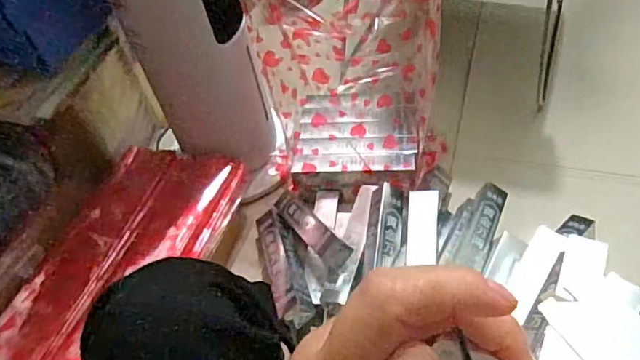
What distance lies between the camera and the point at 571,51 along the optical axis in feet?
4.118

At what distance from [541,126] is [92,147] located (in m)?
0.889

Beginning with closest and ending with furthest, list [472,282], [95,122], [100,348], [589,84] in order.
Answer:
[472,282]
[100,348]
[95,122]
[589,84]

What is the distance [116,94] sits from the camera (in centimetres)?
104.6

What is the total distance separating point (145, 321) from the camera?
43.3 centimetres

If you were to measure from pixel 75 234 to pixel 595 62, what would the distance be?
118.6 centimetres

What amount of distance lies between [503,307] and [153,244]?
2.766 feet

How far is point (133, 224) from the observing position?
948 millimetres

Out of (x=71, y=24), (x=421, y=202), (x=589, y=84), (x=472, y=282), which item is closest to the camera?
(x=472, y=282)

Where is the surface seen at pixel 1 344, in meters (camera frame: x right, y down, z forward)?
(-0.460, 0.238, 0.832)

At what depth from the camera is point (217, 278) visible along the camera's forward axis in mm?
460

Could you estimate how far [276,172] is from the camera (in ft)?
3.523

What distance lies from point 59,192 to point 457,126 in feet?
2.535

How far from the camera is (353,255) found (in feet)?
2.797

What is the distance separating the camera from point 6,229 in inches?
31.51

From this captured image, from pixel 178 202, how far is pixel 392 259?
0.407 metres

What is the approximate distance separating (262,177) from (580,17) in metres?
0.965

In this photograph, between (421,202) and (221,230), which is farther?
(221,230)

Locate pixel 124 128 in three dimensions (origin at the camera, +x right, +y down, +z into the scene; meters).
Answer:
(-0.384, -0.105, 1.081)

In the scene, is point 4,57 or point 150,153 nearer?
point 4,57

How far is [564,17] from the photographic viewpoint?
1.347 meters

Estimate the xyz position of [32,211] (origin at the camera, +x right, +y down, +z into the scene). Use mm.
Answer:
(-441, 46, 865)

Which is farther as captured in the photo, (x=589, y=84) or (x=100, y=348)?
(x=589, y=84)
